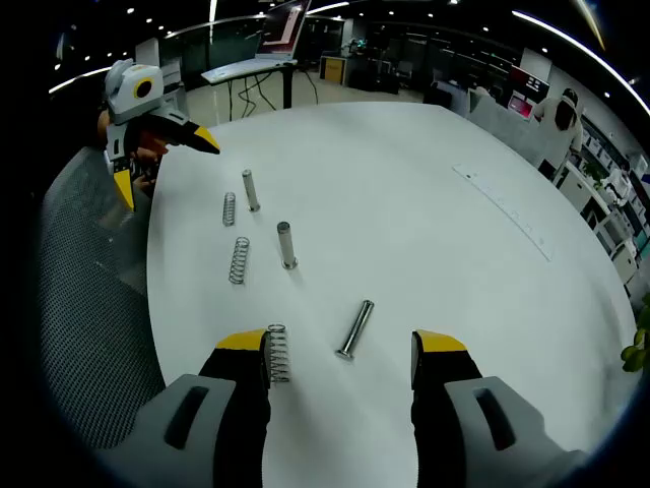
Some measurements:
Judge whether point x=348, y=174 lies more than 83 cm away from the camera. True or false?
false
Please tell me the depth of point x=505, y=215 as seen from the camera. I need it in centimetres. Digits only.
35.7
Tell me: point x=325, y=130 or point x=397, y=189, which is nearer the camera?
point x=397, y=189
